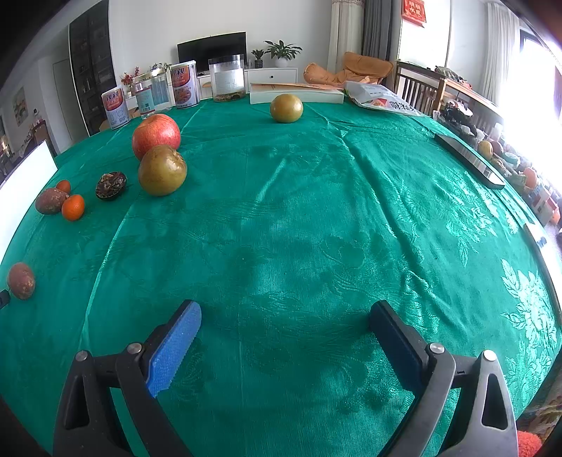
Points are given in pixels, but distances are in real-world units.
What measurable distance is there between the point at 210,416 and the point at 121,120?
648 millimetres

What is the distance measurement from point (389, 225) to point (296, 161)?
0.115 m

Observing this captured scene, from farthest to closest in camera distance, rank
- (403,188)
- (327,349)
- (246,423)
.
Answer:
(403,188), (327,349), (246,423)

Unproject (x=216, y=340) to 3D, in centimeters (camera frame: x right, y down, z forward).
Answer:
(-3.6, 5.2, 10.3)

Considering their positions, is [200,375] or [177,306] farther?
[177,306]

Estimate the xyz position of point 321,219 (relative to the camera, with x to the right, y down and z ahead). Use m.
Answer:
(0.028, -0.017, 0.161)

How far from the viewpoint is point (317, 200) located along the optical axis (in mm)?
174

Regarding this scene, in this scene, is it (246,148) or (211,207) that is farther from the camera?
(246,148)

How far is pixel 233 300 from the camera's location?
119 millimetres

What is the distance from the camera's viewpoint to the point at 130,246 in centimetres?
14.3

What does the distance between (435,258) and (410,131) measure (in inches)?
12.19

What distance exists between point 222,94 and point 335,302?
505 millimetres

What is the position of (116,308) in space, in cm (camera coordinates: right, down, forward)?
(-11.4, 4.5, 10.9)

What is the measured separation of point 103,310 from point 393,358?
17.7 cm

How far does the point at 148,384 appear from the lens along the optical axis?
4.9 centimetres

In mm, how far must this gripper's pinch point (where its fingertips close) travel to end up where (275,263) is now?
25

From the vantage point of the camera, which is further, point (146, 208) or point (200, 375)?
point (146, 208)

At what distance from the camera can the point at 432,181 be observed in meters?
0.205

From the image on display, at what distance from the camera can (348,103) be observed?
0.404 meters

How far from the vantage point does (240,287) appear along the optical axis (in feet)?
0.407

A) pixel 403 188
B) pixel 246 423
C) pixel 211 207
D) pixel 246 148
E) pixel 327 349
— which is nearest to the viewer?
pixel 246 423

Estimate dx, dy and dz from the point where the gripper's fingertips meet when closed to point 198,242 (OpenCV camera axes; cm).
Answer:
(-6.2, -3.6, 1.7)

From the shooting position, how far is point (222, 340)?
0.103 metres

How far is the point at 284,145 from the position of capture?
240 mm

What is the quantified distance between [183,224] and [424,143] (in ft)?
1.232

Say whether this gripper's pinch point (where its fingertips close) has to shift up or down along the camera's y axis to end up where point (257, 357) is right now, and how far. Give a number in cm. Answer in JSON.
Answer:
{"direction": "down", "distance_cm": 2.2}

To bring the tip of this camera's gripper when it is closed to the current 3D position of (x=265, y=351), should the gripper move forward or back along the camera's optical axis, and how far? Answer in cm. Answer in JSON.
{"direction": "back", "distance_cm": 2.9}
